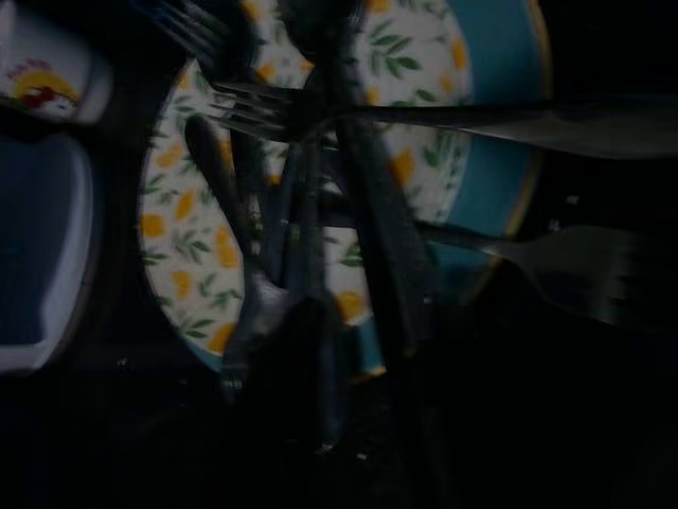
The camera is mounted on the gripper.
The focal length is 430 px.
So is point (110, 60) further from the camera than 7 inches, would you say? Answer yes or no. Yes.
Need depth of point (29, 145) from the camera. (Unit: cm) 39.6
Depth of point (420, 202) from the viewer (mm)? 151
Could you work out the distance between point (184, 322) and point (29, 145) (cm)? 30.4
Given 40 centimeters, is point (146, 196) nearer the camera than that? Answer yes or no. Yes.
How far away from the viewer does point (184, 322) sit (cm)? 22.2
